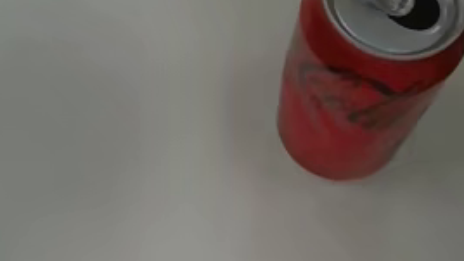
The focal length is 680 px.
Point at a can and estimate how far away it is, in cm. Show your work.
Position in the image: (374, 40)
Edges: (300, 9), (431, 100)
Span in the image = √((431 − 300)² + (100 − 9)²) = 160 px
True span ≈ 6.2 cm
Distance from the camera = focal length × true span ÷ span in the image = 680 × 6.2 ÷ 160 = 26.4 cm
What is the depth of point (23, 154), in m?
0.354
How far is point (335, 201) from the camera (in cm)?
34.9
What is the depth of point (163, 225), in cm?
34.2
